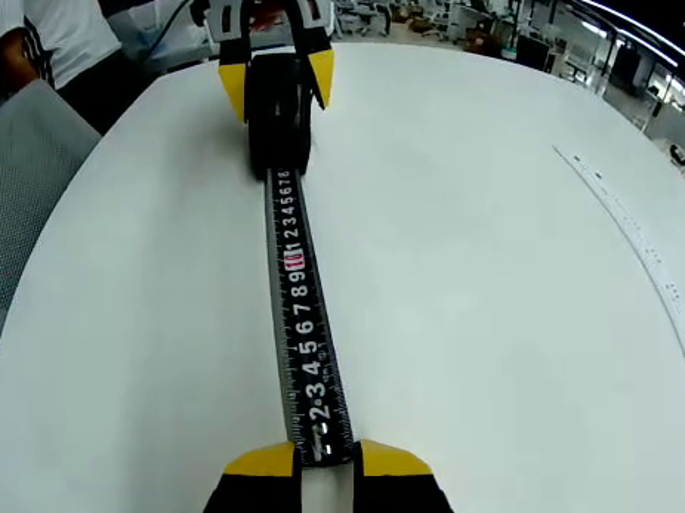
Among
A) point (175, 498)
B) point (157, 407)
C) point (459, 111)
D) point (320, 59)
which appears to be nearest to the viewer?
point (175, 498)

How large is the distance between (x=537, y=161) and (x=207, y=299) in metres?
0.323

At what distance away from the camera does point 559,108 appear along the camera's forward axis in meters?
0.413

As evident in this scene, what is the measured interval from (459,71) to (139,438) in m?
0.616

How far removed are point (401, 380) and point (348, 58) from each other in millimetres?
515

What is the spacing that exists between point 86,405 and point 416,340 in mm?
190

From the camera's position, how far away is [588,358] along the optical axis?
5.52 inches

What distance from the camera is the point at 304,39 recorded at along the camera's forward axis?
19.7 cm

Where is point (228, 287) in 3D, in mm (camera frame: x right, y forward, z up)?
(-64, 169, -17)

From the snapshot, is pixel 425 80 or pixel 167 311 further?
pixel 425 80

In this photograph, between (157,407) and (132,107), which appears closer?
(157,407)

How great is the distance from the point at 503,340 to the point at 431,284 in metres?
0.052

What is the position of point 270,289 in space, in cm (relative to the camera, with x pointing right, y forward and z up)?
(-3.8, 15.9, -1.7)

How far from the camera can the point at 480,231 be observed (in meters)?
0.200

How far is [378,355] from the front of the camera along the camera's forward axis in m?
0.145

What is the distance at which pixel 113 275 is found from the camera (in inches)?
6.88

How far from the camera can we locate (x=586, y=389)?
0.128m

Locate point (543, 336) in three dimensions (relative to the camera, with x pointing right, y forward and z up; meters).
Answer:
(0.117, 0.151, -0.042)

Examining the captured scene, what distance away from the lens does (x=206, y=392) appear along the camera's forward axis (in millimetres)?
131

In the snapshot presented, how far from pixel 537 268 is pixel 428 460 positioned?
0.468ft

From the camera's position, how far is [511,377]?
0.446 ft

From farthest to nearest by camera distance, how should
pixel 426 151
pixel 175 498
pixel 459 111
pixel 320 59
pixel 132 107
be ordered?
pixel 132 107, pixel 459 111, pixel 426 151, pixel 320 59, pixel 175 498
